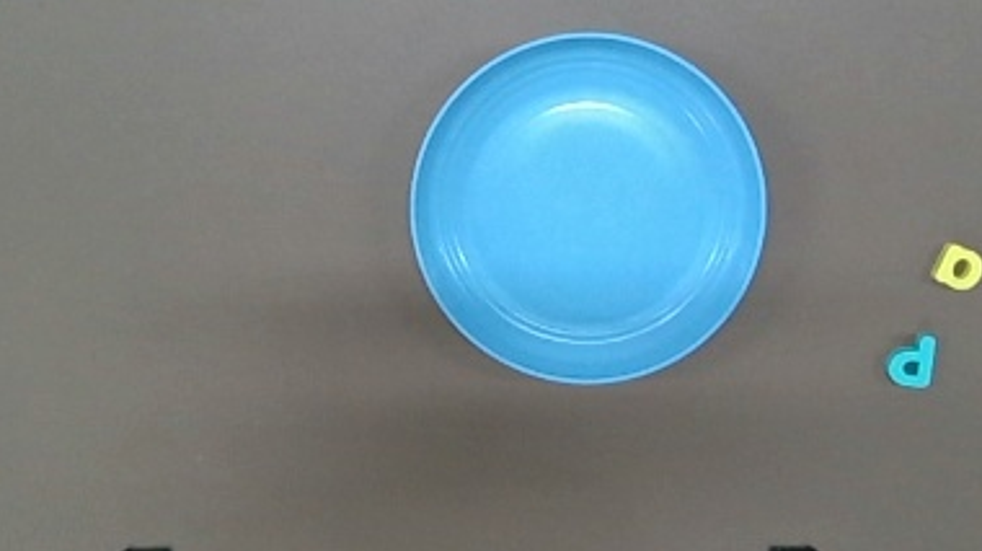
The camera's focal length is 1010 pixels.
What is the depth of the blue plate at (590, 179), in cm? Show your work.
Actual size ≈ 19.6 cm
Opposite edges: (412, 209), (766, 209)
Apparent size = 766 - 412 = 354 px
Distance = focal length * actual size / apparent size = 1010 * 19.6 / 354 = 55.9 cm
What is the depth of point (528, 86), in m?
0.560
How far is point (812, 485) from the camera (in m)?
0.601
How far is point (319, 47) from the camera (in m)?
0.571
